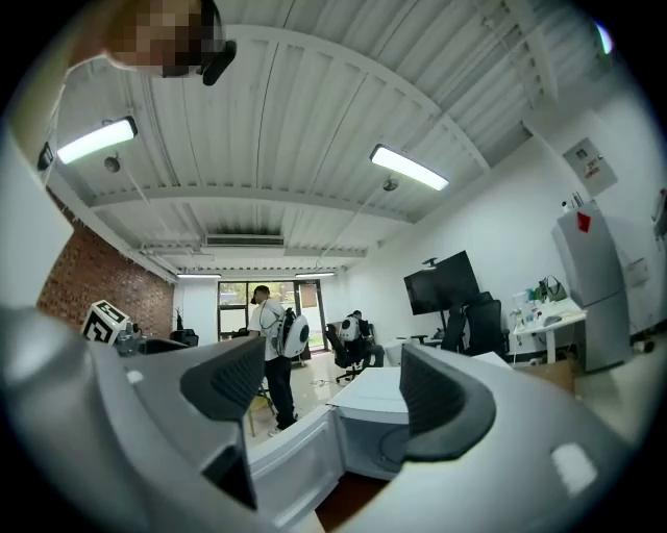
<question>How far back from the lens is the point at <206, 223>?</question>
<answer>258.7 centimetres</answer>
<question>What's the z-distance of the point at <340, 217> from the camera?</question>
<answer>297.3 centimetres</answer>
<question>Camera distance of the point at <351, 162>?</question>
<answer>200.6 centimetres</answer>
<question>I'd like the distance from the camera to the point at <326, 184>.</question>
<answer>233.1 centimetres</answer>
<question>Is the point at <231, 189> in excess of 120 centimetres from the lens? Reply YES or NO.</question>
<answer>YES</answer>
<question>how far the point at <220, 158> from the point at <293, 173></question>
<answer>100.4 centimetres</answer>
